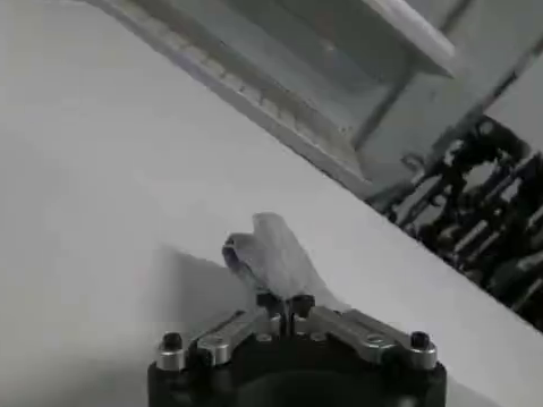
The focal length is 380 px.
Can you tell how far the spot at (448, 362) is from the camera?
[A] 24.8 cm [B] 61.4 cm [C] 39.1 cm [D] 15.8 cm
[C]
Can you tell how far the spot at (198, 313) is from the camera?
[A] 23.4 cm [B] 106.0 cm [C] 49.8 cm
[A]
Can you tell how far the spot at (471, 327) is from the camera?
[A] 50.9 cm [B] 98.9 cm
[A]
Can you tell how far the spot at (195, 167) is from the camera?
[A] 9.2 cm [B] 18.5 cm [C] 37.5 cm
[C]
Can you tell how far the spot at (327, 144) is from the camera?
[A] 110.5 cm [B] 183.1 cm
[A]
Can you tell how far the spot at (23, 320) is from the camera?
[A] 16.5 cm [B] 24.8 cm
[A]
Camera distance of the spot at (262, 88)?
[A] 60.3 cm [B] 111.6 cm
[B]
What's the spatial distance between the spot at (198, 313) and the spot at (23, 320)?
[A] 21.1 cm [B] 31.2 cm [C] 9.7 cm [D] 14.3 cm
[C]
